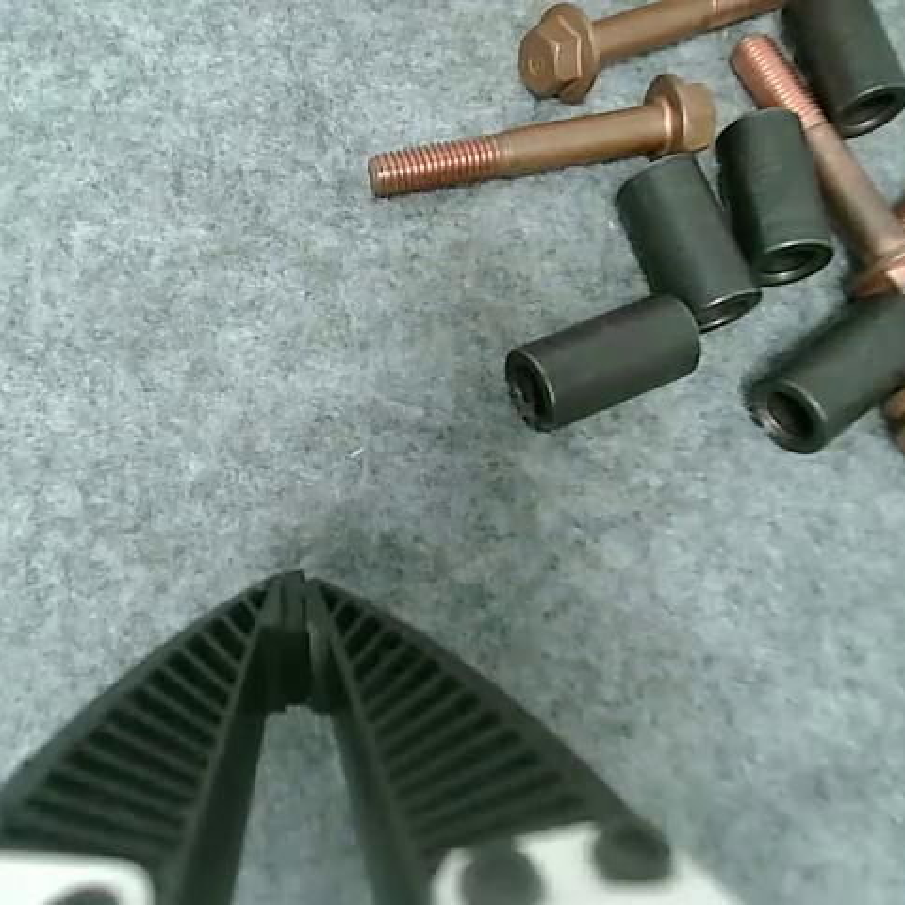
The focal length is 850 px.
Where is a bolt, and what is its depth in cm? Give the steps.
Location: (540, 149)
Opposite edges: (368, 167), (714, 107)
Size in pixels = √((714 - 368)² + (167 - 107)²) = 351 px
True size ≈ 7.6 cm
Depth = focal length · true size / size in pixels = 850 · 7.6 / 351 = 18.4 cm
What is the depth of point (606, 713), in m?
0.16
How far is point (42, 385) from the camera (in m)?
0.17
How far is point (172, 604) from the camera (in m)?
0.16
